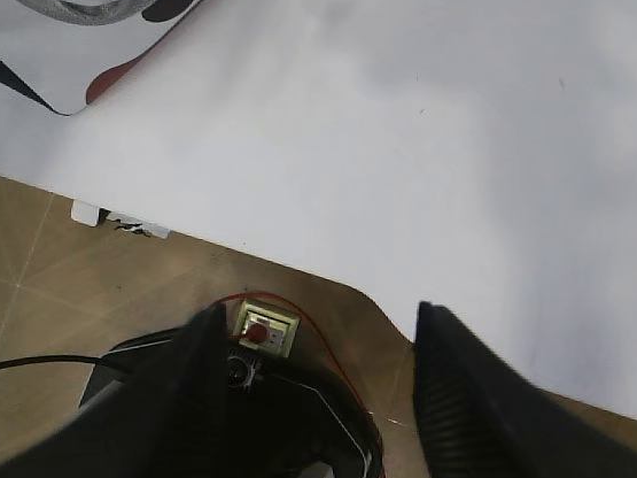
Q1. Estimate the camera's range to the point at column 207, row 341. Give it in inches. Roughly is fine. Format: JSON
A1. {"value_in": 4}

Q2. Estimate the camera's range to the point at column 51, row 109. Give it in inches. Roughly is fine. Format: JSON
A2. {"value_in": 16}

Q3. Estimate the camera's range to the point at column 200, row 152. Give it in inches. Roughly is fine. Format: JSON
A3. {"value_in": 16}

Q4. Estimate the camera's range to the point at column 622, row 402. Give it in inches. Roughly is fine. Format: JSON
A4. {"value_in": 14}

